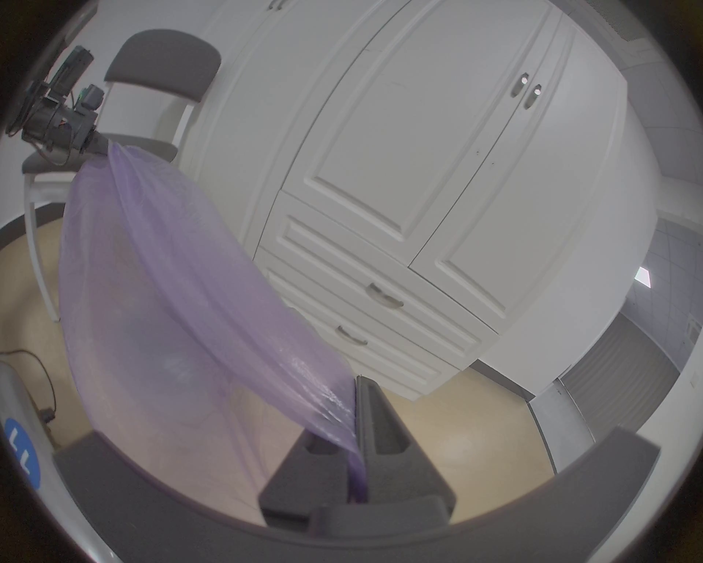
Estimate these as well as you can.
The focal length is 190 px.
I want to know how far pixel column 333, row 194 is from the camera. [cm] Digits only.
44.7
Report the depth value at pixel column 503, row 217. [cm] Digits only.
38.9
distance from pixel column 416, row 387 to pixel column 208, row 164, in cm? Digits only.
106.7
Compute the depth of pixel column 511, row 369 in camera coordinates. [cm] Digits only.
118.6
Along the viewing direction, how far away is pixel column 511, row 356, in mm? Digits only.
1142
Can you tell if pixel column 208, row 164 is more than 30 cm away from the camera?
Yes
